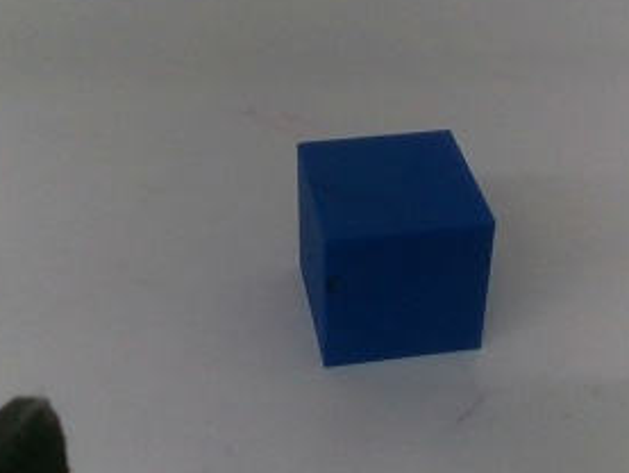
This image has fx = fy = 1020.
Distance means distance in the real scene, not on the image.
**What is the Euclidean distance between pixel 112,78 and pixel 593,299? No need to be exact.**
239 mm

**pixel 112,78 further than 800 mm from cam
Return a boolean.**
false

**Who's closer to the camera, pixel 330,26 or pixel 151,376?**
pixel 151,376

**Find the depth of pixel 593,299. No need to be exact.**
339 mm

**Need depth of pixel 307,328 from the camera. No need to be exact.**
329 mm

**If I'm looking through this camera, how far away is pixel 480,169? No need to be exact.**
402 mm

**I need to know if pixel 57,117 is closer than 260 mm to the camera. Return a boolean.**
false

